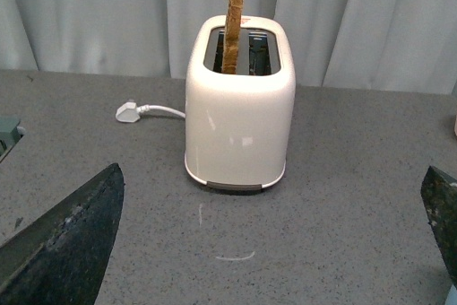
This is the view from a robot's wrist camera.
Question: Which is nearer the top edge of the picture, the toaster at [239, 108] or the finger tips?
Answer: The toaster at [239, 108].

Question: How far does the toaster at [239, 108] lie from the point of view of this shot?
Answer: ~387 millimeters.

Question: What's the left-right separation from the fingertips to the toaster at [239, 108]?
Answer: 7 millimeters to the left.

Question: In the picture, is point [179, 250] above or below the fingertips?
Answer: Below.

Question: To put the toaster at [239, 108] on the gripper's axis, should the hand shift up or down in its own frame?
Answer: Down.

